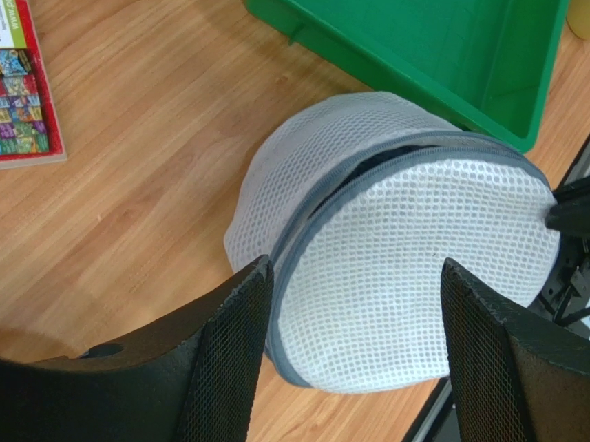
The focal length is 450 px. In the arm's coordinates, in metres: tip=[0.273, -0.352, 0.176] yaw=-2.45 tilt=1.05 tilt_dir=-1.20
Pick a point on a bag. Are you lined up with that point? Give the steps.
Bag: at (397, 269)
Where the gripper would land if lowered vertically: (303, 264)
Error right in the image ≈ 0.042 m
Error up in the image ≈ -0.002 m
Image right, in the arm's axes = (cos(yaw), sin(yaw)) = (cos(-2.45), sin(-2.45)) = (-0.770, -0.638)
Image up, in the arm's axes = (-sin(yaw), cos(yaw)) = (0.638, -0.770)
Move = error right * image right + error up * image up = 0.042 * (-0.770, -0.638) + (-0.002) * (0.638, -0.770) = (-0.034, -0.025) m
Target = tip + move = (0.273, -0.352) + (-0.034, -0.025) = (0.239, -0.377) m
Length of the move = sqrt((-0.034)^2 + (-0.025)^2) = 0.042 m
Lined up (within 0.02 m)? 0.042 >= 0.02, so no
